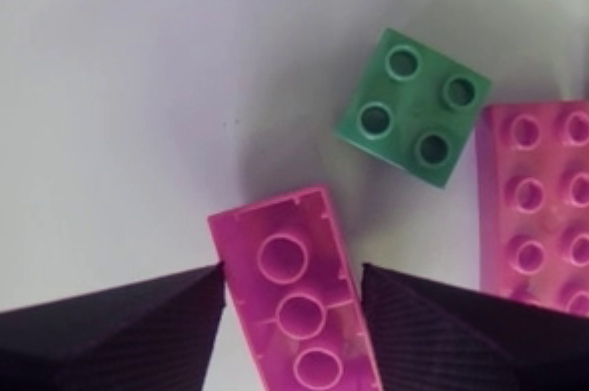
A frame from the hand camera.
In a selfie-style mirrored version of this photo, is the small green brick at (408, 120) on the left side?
yes
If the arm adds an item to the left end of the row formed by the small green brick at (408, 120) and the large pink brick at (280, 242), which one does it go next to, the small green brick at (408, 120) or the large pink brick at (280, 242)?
the large pink brick
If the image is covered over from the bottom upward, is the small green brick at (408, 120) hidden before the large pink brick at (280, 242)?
no
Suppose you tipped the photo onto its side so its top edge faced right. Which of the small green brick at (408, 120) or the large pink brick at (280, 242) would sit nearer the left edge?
the large pink brick
